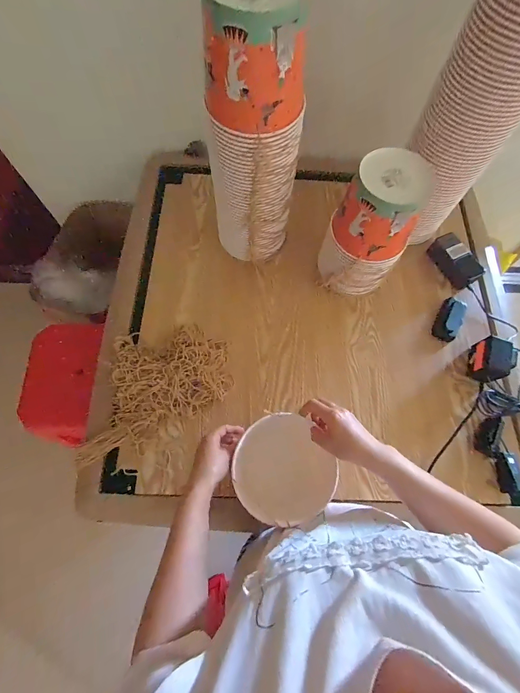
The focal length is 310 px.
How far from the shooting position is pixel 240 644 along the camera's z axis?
0.813ft

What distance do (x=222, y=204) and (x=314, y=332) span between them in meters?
0.335

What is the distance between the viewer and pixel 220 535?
1.827ft

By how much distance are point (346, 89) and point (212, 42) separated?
0.408m

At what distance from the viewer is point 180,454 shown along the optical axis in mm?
610

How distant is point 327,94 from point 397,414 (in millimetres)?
712

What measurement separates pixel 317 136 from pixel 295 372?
542 millimetres

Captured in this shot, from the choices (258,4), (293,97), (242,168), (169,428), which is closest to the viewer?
(258,4)

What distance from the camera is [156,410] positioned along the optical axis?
2.004ft

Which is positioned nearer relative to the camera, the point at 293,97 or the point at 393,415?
the point at 293,97

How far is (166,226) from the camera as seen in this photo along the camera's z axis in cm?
79.8

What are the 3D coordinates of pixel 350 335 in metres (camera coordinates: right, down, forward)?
(0.203, -0.025, 0.705)

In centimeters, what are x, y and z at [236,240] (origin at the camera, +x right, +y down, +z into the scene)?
(-5.2, -23.9, 70.8)

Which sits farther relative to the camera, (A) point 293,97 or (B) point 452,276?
(B) point 452,276

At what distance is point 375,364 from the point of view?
0.686 m

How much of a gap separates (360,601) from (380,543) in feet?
0.257

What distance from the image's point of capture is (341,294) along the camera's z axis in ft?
2.403

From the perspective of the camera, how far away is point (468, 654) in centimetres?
20.1

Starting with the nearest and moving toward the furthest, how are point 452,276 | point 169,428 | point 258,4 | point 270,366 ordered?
point 258,4 → point 169,428 → point 270,366 → point 452,276

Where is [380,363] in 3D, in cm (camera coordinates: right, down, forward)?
(26.4, 3.7, 68.8)

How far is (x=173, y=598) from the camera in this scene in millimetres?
381

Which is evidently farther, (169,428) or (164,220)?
(164,220)
